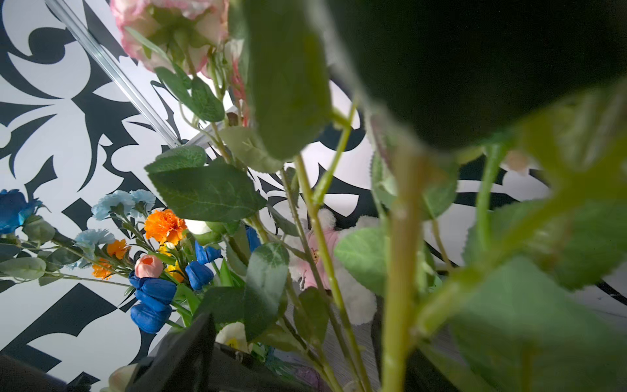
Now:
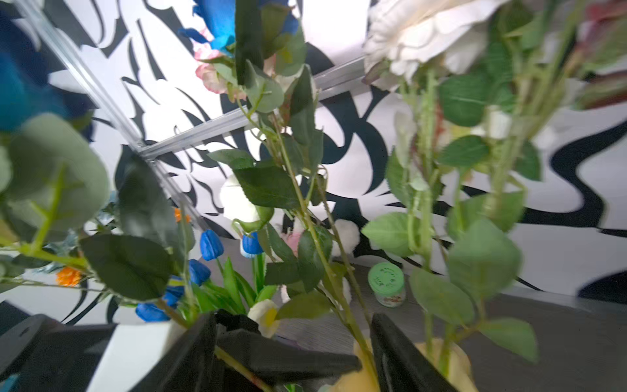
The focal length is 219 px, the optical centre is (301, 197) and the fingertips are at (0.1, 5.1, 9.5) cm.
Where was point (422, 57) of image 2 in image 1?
out of view
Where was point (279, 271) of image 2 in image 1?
[219, 301]
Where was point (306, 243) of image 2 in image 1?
[256, 267]
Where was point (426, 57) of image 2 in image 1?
out of view
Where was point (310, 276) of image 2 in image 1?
[258, 313]
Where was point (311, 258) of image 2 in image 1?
[262, 288]
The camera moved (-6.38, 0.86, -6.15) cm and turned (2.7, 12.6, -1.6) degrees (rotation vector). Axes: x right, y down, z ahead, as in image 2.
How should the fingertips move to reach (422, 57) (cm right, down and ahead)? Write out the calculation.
Same point in image 1: out of view, so can't triangulate
Estimated depth ≈ 12.0 cm
Right of the camera ≈ 6.7 cm
Down from the camera ≈ -7.2 cm
Offset = (right, down, depth) − fingertips = (6.7, -7.2, 12.0) − (0.1, 5.1, 9.5) = (6.6, -12.3, 2.5) cm
Between the fingers? no
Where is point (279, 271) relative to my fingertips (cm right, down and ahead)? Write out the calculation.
Same point in image 1: (219, 301)
Lens distortion: small
With the camera's turn undone = (219, 301) rotated by (-2.7, -12.6, 1.6) degrees = (151, 324)
Shift in x = 151 − 279 = -128 px
Pixels from centre = 151 − 301 = -150 px
Depth = (focal length × move right − pixels from centre × move ahead) / shift = (219 × (-6.38) − (-150) × (-6.15)) / (-128) = (-1397.22 − 922.5) / (-128) = -2319.72 / (-128) = 18.1 cm
Right of the camera ≈ -1.9 cm
Down from the camera ≈ 5.7 cm
Offset = (right, down, depth) − fingertips = (-1.9, 5.7, 18.1) − (0.1, 5.1, 9.5) = (-2.0, 0.6, 8.6) cm
Between the fingers? no
